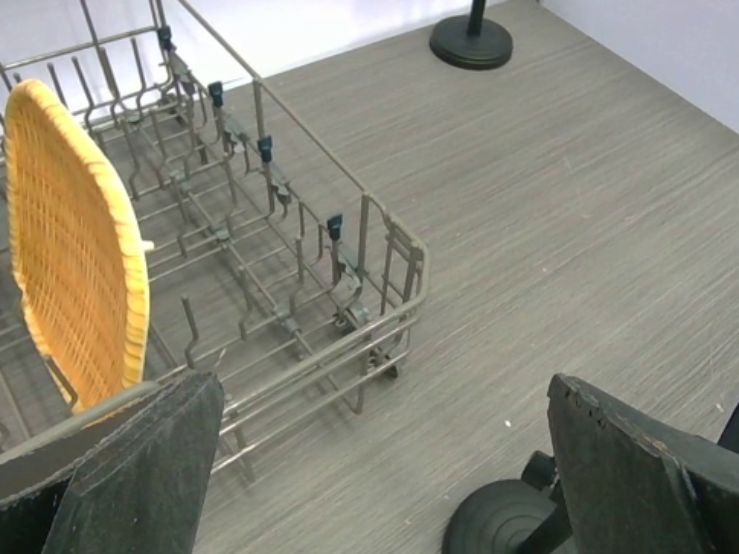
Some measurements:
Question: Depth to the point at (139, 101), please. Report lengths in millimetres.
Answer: 612mm.

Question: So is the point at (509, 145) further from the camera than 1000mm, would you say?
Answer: Nope.

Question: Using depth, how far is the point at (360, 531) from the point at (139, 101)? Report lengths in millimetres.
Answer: 463mm.

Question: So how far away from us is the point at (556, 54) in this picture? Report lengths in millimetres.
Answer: 822mm.

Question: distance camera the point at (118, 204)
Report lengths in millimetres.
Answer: 288mm.

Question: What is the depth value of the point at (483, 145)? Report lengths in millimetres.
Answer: 686mm.

